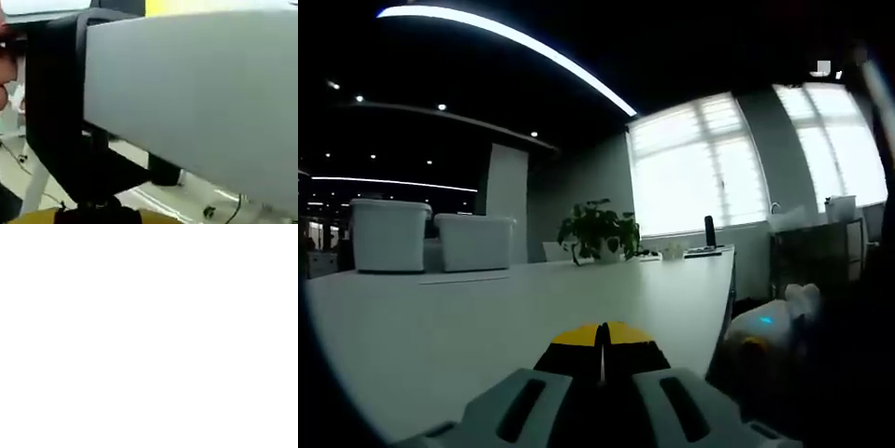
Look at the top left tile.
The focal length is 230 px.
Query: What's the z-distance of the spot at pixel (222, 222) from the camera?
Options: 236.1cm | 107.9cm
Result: 107.9cm
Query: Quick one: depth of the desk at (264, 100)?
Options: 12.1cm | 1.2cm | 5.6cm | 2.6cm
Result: 2.6cm
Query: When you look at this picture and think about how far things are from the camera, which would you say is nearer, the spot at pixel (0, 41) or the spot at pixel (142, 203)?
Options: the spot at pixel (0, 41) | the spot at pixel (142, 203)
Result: the spot at pixel (0, 41)
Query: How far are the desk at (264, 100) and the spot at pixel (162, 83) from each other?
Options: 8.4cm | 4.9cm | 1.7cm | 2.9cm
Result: 1.7cm
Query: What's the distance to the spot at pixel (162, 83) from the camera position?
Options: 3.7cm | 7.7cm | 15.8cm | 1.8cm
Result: 3.7cm
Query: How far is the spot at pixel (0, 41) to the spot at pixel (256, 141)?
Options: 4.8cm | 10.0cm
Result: 10.0cm
